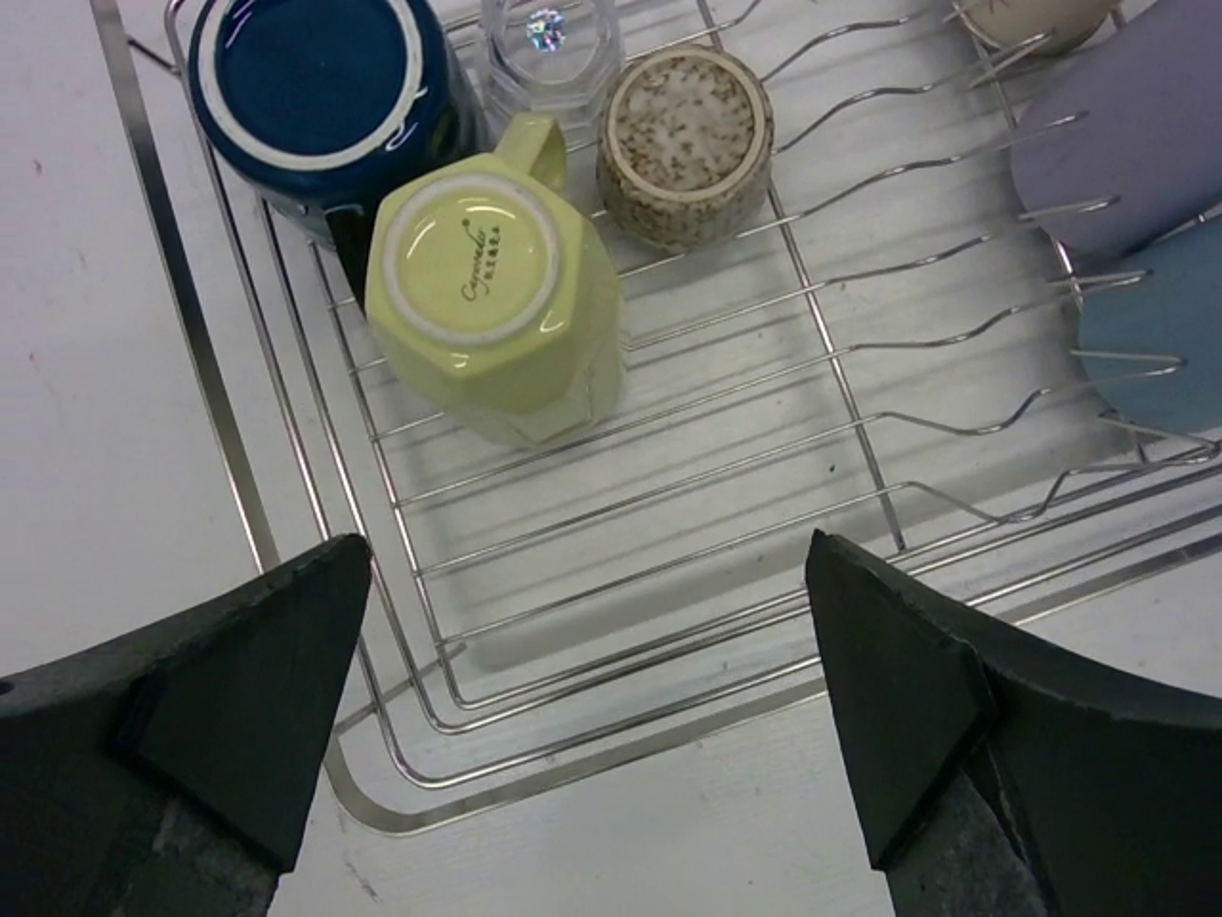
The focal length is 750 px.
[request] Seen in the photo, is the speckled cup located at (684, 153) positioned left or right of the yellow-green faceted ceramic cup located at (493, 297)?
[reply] right
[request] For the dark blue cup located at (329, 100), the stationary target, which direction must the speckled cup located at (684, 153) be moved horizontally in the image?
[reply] left
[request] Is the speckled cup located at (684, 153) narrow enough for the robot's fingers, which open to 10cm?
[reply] yes
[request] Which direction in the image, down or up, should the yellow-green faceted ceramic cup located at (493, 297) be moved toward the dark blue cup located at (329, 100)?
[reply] up
